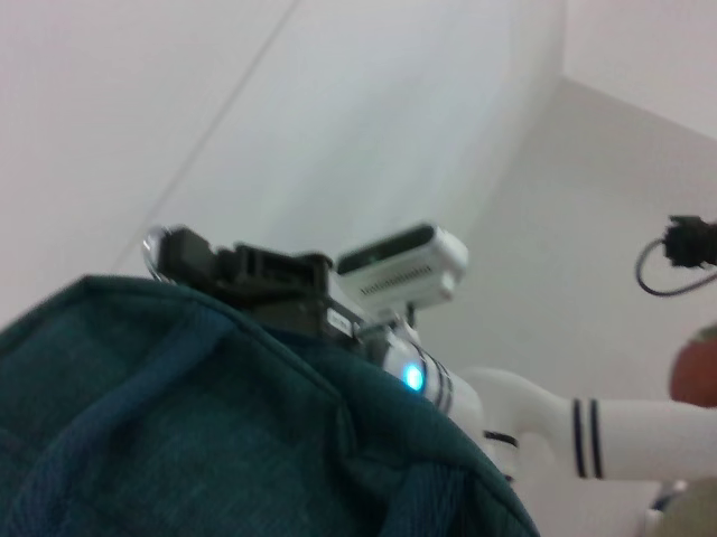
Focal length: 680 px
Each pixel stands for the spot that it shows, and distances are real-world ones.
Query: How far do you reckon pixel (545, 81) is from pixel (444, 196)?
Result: 15.5 in
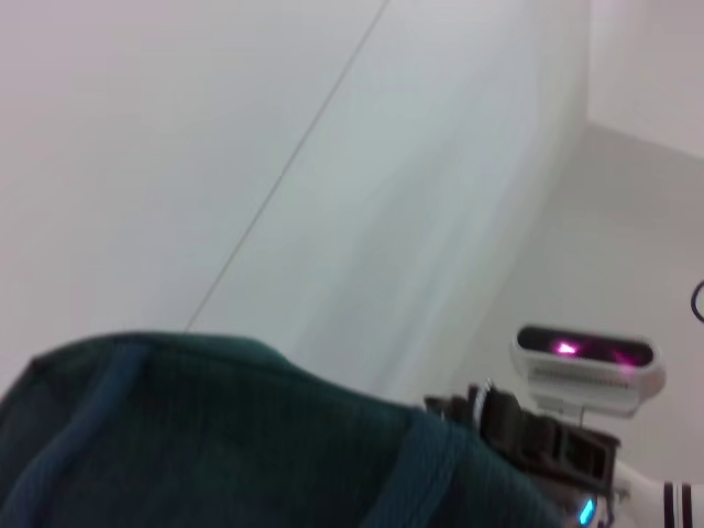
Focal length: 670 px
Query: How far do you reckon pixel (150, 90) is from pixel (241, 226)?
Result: 7.2 in
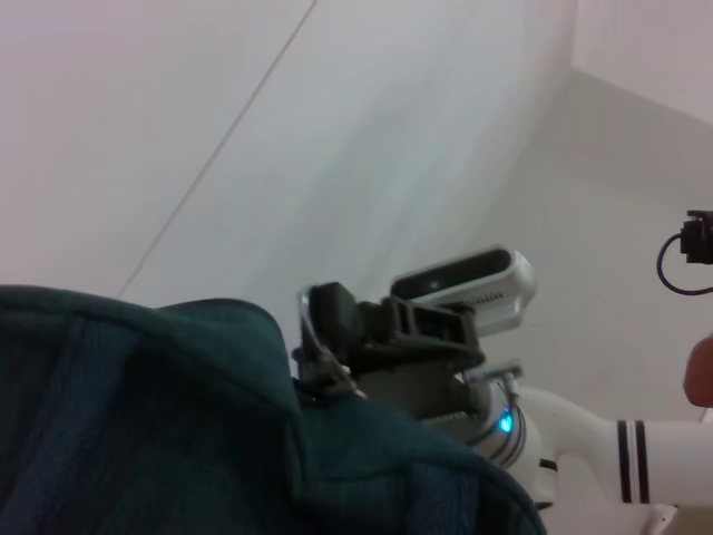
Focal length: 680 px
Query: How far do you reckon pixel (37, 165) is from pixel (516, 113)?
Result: 42.4 in
